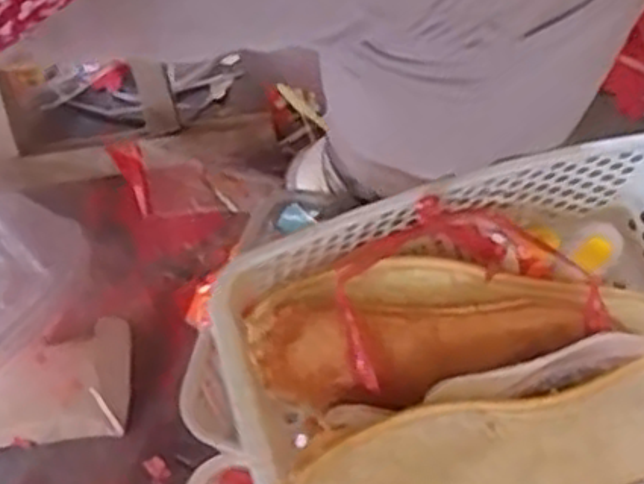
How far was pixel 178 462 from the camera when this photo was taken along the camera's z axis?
67.1cm

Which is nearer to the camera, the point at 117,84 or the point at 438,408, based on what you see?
the point at 438,408

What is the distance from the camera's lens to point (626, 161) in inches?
21.51

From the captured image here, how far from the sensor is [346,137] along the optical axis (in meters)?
0.535

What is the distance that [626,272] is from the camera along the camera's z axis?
1.990 ft

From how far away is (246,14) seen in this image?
1.205 feet

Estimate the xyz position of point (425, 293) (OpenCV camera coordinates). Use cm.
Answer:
(5.7, 2.9, 53.4)

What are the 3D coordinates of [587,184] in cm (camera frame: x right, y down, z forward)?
(15.6, -3.4, 56.7)

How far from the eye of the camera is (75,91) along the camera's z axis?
79.3cm

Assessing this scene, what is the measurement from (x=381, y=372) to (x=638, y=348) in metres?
0.156

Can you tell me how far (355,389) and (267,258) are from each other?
0.090m

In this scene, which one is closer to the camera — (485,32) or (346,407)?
(485,32)

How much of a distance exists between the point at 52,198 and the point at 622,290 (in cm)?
43.1

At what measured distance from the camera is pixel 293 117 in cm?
78.6

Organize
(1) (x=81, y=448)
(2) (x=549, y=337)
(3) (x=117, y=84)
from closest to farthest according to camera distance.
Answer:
(2) (x=549, y=337) < (1) (x=81, y=448) < (3) (x=117, y=84)

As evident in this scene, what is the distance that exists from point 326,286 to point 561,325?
0.139 m

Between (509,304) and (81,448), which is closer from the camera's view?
(509,304)

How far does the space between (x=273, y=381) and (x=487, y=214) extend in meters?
0.155

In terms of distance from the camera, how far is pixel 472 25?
1.121 feet

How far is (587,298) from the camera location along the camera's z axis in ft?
1.815

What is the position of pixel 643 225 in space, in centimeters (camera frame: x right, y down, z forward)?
(20.1, -1.0, 59.8)

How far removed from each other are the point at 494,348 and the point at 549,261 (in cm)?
6.6

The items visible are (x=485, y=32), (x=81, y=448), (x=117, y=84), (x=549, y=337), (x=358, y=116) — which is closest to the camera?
(x=485, y=32)
